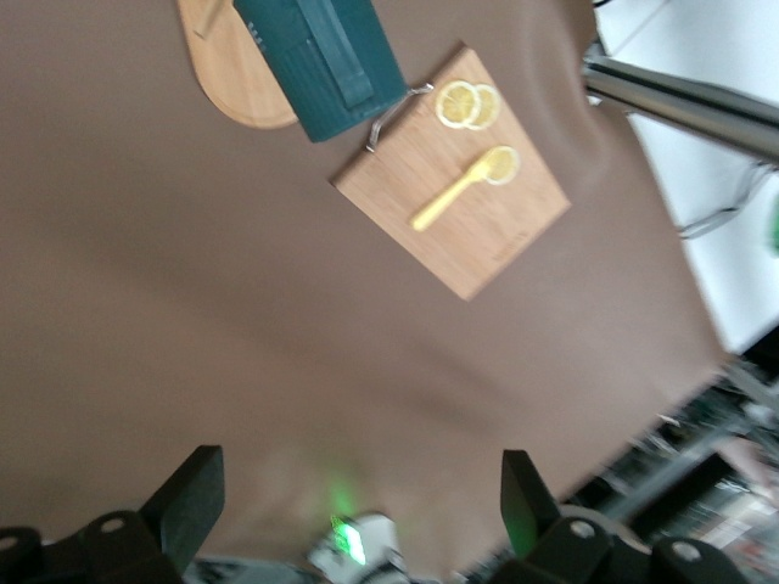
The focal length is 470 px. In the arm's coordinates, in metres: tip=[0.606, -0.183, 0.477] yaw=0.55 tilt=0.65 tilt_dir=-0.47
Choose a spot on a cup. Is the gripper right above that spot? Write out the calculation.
Cup: at (323, 55)
Where the gripper would land: (223, 120)
Error right in the picture ≈ 0.050 m
Error up in the picture ≈ 0.102 m
Picture right, in the arm's axes = (cos(yaw), sin(yaw)) = (cos(0.55), sin(0.55)) = (0.853, 0.523)
Picture up, in the arm's axes = (-sin(yaw), cos(yaw)) = (-0.523, 0.853)
Move = error right * picture right + error up * picture up = 0.050 * (0.853, 0.523) + 0.102 * (-0.523, 0.853) = (-0.011, 0.113) m
Target = tip + move = (0.606, -0.183) + (-0.011, 0.113) = (0.595, -0.070) m
Length of the move = sqrt((-0.011)^2 + 0.113^2) = 0.114 m
Lined up (within 0.02 m)? 0.114 >= 0.02, so no
